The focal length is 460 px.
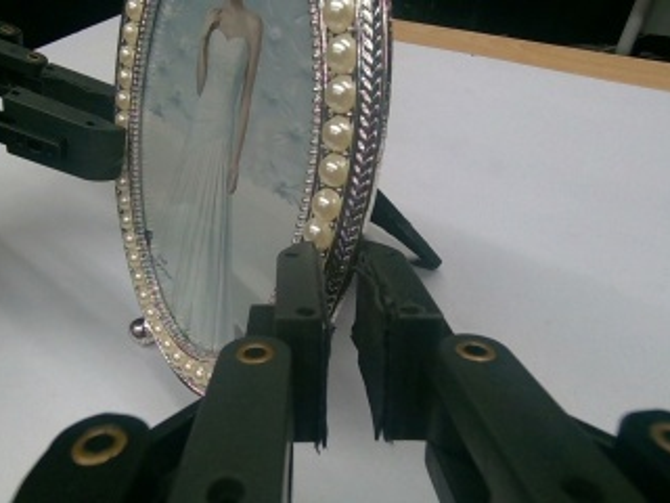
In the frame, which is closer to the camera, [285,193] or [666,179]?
[285,193]

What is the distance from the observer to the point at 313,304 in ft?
0.25

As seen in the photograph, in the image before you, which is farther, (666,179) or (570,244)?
(666,179)

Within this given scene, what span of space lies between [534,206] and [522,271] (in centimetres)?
5.0

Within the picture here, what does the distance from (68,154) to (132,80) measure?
0.117ft

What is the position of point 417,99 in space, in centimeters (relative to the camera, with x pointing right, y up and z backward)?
(5.9, 11.1, -33.7)

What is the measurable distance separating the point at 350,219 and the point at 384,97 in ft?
0.08

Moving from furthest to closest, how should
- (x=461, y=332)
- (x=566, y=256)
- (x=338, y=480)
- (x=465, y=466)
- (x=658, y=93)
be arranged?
(x=658, y=93)
(x=566, y=256)
(x=461, y=332)
(x=338, y=480)
(x=465, y=466)

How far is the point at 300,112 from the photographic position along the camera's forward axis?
9.9cm

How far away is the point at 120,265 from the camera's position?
0.749 ft

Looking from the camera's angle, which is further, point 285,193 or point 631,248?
point 631,248

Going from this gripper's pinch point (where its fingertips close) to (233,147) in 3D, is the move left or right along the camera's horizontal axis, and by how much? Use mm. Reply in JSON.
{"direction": "left", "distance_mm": 28}

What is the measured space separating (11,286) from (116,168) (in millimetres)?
109

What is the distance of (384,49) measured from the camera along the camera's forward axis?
8.8 centimetres

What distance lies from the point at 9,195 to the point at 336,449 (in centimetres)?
25.8

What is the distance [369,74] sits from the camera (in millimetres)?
88

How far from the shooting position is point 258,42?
0.350 ft

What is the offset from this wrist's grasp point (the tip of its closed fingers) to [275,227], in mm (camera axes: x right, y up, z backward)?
(-15, 13, -6)

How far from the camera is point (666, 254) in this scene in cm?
22.7

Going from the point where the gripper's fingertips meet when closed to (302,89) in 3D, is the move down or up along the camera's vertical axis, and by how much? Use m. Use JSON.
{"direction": "up", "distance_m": 0.041}

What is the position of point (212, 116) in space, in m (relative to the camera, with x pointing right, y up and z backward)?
(-0.037, 0.041, -0.134)

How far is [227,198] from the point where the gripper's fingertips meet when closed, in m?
0.04

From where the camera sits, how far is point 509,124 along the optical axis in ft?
1.01

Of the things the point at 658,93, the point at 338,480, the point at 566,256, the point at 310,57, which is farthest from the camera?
the point at 658,93

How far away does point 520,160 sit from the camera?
282 millimetres

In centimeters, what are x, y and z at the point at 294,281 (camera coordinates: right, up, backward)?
(-0.8, -0.6, -8.3)

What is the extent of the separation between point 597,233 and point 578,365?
0.08 m
